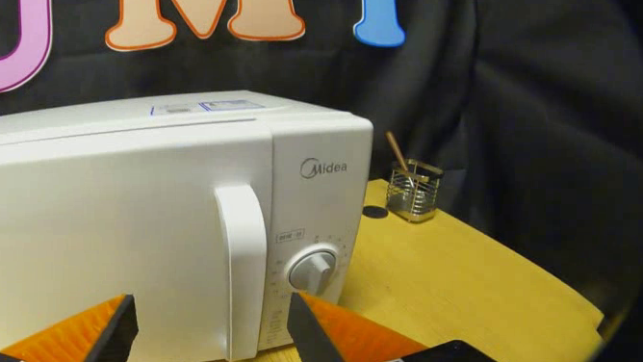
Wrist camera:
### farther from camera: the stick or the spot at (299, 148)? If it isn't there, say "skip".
the stick

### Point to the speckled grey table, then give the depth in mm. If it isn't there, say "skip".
skip

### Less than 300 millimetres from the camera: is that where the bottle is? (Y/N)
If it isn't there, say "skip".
skip

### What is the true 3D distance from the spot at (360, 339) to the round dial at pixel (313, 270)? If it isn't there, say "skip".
roughly 95 millimetres

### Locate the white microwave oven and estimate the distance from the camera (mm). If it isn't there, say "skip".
(92, 243), 129 millimetres

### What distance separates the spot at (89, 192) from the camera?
roughly 120 millimetres

